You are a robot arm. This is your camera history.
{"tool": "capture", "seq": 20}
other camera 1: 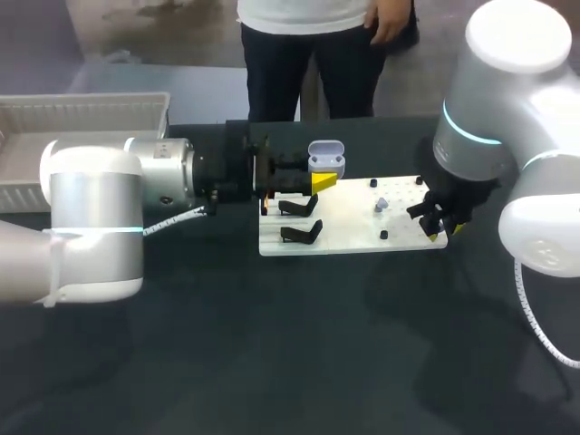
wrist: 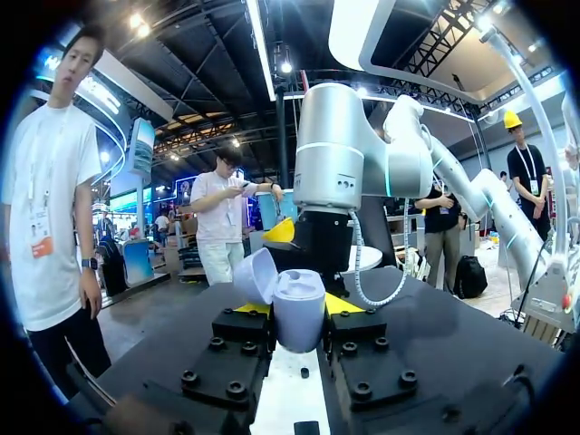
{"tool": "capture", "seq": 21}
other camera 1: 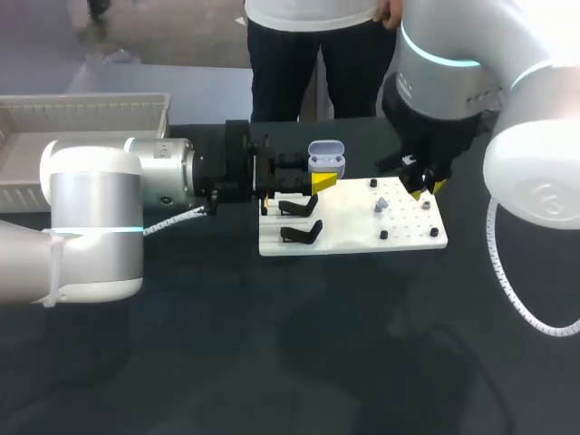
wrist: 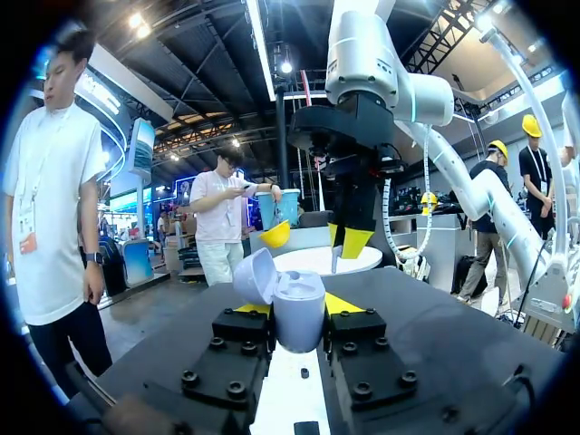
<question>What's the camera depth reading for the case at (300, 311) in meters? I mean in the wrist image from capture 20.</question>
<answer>0.08 meters</answer>
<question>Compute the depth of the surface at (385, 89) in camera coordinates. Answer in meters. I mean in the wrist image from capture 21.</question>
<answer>0.16 meters</answer>
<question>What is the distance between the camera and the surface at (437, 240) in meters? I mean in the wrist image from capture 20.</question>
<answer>1.35 meters</answer>
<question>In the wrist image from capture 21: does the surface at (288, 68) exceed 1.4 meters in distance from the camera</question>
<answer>Yes</answer>
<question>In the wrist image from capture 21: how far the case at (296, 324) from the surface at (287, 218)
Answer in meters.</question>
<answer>1.36 meters</answer>
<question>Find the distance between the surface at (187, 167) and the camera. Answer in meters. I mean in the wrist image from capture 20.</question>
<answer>5.71 meters</answer>
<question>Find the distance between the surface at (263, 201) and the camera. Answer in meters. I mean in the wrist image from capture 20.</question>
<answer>1.46 meters</answer>
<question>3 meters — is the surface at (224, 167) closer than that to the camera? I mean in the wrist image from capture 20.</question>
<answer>Yes</answer>
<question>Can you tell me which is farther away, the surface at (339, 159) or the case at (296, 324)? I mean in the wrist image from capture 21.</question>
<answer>The surface at (339, 159)</answer>
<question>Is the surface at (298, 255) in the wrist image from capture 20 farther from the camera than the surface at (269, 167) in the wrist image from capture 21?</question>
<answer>No</answer>
